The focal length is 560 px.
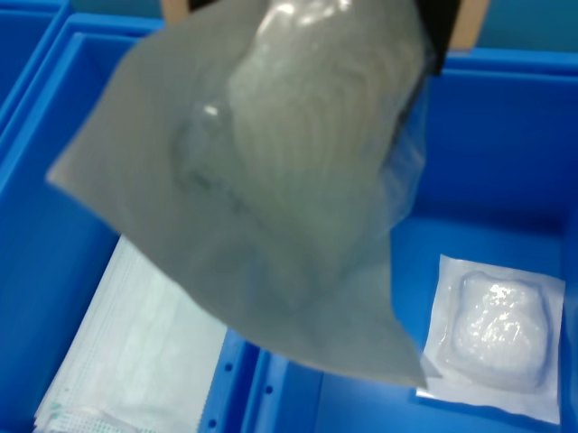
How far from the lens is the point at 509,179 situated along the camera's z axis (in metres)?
0.343

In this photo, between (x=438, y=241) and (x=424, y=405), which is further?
(x=438, y=241)

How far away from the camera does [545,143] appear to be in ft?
1.026

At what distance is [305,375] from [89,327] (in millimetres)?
141

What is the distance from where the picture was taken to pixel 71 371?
0.312 metres

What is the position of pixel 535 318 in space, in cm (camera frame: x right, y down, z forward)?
(13.2, 5.6, 30.5)

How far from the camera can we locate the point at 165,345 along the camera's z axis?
0.322 m

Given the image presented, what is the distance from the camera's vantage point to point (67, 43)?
0.319 meters

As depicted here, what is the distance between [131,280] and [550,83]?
0.261 m

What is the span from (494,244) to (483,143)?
0.242ft

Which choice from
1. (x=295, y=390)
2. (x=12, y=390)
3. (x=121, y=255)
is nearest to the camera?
(x=295, y=390)

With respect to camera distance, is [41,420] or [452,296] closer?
[41,420]

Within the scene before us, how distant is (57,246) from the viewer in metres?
0.318

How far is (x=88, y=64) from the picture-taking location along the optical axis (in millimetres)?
326

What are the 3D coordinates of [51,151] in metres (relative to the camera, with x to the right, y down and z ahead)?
(-0.130, -0.035, 0.305)

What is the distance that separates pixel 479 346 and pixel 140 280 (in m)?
0.202

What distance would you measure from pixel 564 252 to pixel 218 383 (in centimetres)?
24.1

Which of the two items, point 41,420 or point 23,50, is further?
point 23,50

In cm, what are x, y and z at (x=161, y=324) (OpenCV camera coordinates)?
(-7.7, 6.4, 33.0)

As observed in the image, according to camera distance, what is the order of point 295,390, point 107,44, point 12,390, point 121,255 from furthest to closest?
point 121,255 > point 107,44 > point 12,390 > point 295,390

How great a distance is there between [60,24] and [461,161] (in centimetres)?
24.7

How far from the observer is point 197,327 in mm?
326

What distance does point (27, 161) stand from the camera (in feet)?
0.945
